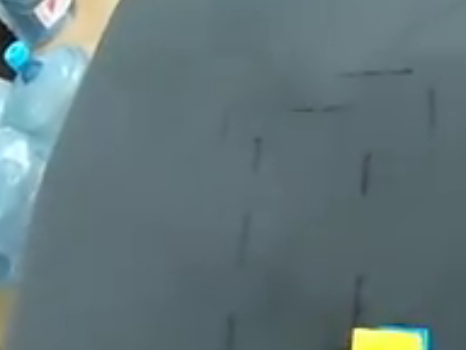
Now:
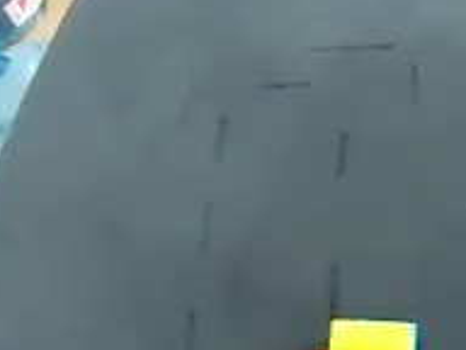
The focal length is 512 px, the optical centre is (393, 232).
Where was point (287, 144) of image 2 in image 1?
[316, 164]
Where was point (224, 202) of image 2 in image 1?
[259, 217]
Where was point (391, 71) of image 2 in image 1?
[411, 95]
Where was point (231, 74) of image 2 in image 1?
[263, 96]
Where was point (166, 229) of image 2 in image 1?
[206, 241]
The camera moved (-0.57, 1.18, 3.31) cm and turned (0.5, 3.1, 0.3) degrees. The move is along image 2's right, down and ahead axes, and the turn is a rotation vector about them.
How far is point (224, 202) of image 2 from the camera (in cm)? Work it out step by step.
Match in image 1: (259, 217)
Lens distortion: too large to triangulate
Estimated depth ≈ 30.8 cm
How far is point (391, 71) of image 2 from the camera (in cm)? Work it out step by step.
Match in image 1: (411, 95)
Lens distortion: too large to triangulate
Estimated depth ≈ 34.4 cm
